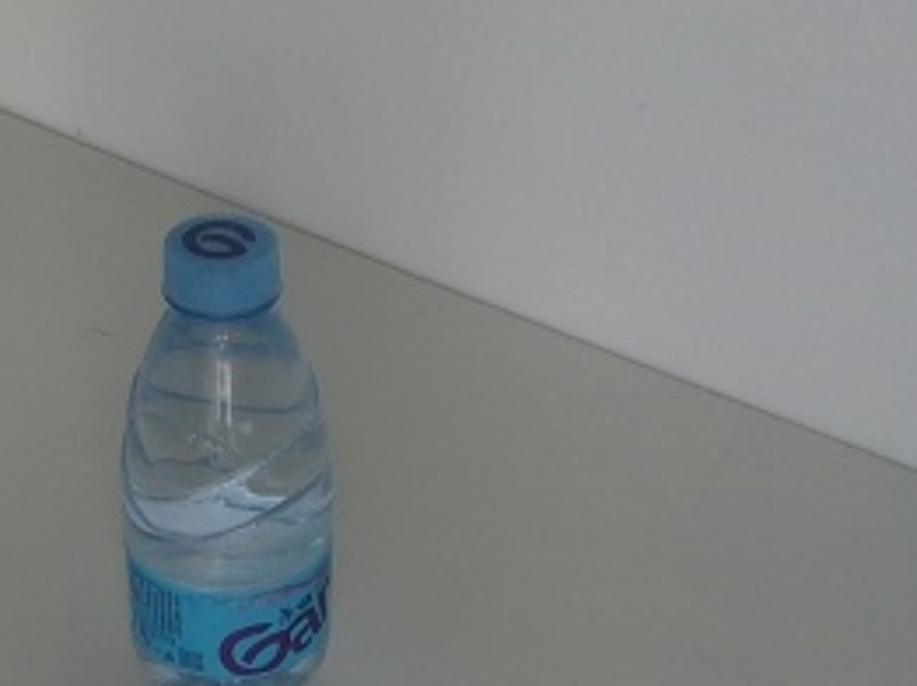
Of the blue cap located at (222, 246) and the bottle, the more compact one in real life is the blue cap.
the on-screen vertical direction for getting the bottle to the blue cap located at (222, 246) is up
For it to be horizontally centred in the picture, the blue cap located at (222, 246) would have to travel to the right.
